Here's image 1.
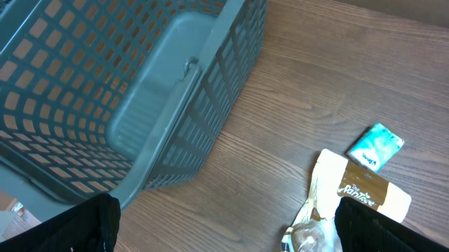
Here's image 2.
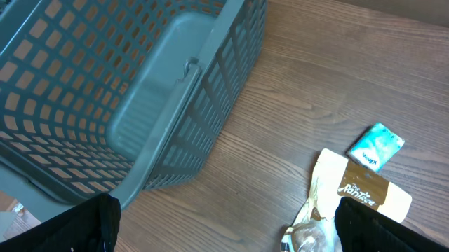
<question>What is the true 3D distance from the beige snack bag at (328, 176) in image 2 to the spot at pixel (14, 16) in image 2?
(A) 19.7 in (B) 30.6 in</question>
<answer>(A)</answer>
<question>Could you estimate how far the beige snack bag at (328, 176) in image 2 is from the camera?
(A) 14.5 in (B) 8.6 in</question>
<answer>(A)</answer>
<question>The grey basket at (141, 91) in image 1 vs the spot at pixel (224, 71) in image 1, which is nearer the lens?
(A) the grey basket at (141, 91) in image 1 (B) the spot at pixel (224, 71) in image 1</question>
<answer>(B)</answer>
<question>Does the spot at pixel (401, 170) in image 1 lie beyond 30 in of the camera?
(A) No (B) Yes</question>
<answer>(A)</answer>
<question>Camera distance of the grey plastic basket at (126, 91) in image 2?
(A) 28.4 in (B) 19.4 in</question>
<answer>(B)</answer>
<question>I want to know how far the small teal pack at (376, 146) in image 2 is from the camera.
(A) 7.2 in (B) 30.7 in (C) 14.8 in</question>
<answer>(C)</answer>
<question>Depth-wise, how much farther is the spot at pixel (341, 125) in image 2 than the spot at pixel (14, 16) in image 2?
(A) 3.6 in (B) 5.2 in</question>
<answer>(B)</answer>
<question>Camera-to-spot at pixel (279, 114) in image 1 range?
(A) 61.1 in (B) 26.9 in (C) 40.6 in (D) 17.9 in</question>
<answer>(D)</answer>
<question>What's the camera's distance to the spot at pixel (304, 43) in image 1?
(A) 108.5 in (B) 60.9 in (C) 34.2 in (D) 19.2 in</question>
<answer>(D)</answer>
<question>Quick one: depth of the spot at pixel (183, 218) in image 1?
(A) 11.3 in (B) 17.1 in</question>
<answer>(B)</answer>
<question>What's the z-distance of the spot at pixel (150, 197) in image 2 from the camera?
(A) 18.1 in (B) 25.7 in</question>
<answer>(A)</answer>
